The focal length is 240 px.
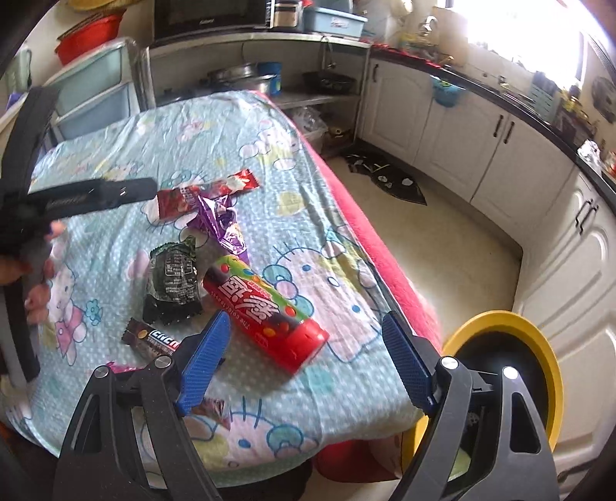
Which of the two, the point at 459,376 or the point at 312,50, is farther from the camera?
the point at 312,50

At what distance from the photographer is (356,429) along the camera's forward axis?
4.58 inches

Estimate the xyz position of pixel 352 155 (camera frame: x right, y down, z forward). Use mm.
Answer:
(302, -626, 1411)

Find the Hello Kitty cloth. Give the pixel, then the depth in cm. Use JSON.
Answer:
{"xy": [216, 127], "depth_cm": 36.0}

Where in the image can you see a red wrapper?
(204, 193)

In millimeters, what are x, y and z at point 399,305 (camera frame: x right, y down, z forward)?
(72, 40, 168)

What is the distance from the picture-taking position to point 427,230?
1.06m

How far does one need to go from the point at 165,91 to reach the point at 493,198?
5.628 feet

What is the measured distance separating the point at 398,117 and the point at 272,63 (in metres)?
0.77

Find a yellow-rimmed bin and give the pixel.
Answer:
(504, 362)

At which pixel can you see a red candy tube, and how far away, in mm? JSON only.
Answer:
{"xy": [266, 312], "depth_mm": 134}

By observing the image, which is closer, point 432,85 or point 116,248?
point 116,248

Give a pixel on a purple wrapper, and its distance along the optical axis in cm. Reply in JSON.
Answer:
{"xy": [223, 224], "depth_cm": 18.2}

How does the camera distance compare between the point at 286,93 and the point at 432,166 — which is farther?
the point at 432,166

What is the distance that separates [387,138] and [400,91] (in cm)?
33.2

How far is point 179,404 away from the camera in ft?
0.18

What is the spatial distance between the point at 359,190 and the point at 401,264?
0.49 metres

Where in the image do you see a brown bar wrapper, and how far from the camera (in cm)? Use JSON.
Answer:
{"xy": [152, 341], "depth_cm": 12.8}

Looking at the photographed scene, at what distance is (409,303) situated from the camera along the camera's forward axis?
0.566ft

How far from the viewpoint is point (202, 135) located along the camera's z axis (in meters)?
0.34

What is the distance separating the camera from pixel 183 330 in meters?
0.15

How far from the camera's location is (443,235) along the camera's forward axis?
104.7 centimetres

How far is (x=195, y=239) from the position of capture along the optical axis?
0.18 metres
